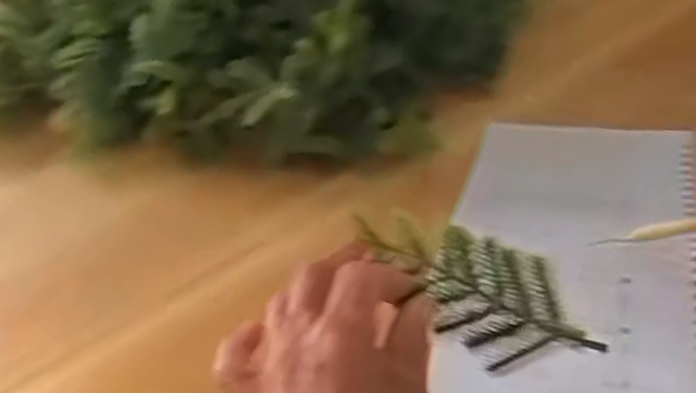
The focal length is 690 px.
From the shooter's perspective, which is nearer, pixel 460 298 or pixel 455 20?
pixel 460 298

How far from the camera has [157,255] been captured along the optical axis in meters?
0.445

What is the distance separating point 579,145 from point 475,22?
0.395 feet

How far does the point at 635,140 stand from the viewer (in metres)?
0.464

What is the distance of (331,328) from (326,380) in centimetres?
2.0

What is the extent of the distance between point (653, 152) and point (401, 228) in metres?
0.226

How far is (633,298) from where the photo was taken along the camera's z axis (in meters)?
0.379

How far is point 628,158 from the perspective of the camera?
0.459 m

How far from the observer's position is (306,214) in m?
0.459

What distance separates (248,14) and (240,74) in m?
0.065

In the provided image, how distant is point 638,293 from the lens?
14.96 inches

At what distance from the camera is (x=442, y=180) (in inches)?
18.93

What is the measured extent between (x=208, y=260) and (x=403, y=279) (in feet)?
0.541

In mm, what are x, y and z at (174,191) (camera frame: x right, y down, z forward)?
(-118, -4, 473)

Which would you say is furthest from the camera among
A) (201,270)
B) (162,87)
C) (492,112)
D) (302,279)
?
(492,112)

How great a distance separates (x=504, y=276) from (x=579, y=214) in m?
0.167

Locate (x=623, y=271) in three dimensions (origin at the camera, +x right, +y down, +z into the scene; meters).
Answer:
(0.154, 0.042, 0.390)

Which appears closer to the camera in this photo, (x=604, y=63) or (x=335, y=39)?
(x=335, y=39)

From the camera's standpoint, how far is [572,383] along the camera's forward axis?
13.67 inches

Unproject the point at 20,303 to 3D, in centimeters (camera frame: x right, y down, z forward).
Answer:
(-20.4, 6.7, 43.2)

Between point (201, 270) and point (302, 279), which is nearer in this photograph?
point (302, 279)

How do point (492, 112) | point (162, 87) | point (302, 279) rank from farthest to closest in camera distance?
point (492, 112)
point (162, 87)
point (302, 279)

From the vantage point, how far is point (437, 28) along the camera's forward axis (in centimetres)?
51.4
